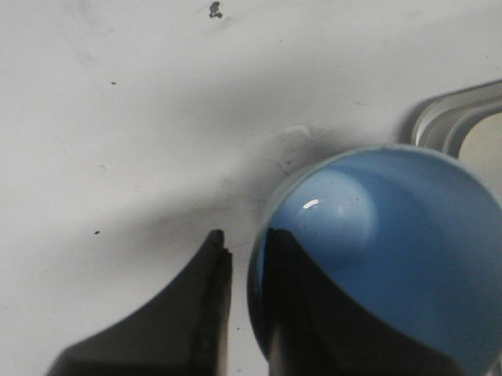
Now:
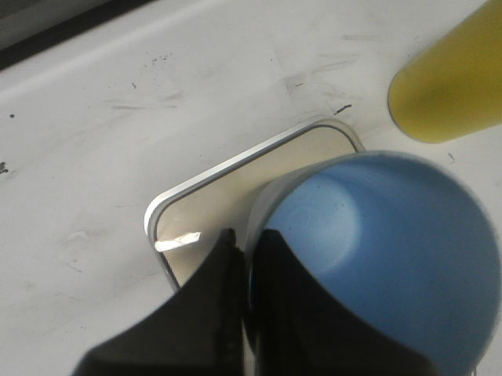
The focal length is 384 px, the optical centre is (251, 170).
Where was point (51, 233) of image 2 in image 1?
[267, 120]
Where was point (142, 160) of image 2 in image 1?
[407, 46]
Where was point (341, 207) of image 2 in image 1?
moved
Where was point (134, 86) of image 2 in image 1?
out of view
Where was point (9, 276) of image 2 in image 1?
[203, 163]
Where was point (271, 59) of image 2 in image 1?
out of view
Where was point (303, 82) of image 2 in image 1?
out of view
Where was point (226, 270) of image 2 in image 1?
on the gripper
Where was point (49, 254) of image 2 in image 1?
[259, 148]
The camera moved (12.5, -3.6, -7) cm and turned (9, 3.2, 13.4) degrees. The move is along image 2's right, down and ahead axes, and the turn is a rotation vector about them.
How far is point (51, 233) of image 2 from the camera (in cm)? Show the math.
In image 1: (267, 120)
Lens distortion: small
With the camera's turn undone = (267, 120) rotated by (-9, -3.2, -13.4) degrees = (241, 180)
Shift in x = 241 - 51 = 190 px
Pixels from centre = 241 - 251 = -10 px
Depth = (focal length * move right - pixels from centre * move ahead) / shift = (384 * 12.5 - (-10) * (-7)) / 190 = (4800 - 70) / 190 = 4730 / 190 = 24.9 cm
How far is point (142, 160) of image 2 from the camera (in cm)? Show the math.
In image 1: (407, 46)
Lens distortion: small
With the camera's turn undone = (407, 46) rotated by (-9, -3.2, -13.4) degrees = (353, 83)
Shift in x = 353 - 142 = 211 px
Pixels from centre = 353 - 251 = 102 px
Depth = (focal length * move right - pixels from centre * move ahead) / shift = (384 * 12.5 - 102 * (-7)) / 211 = (4800 - (-714)) / 211 = 5514 / 211 = 26.1 cm
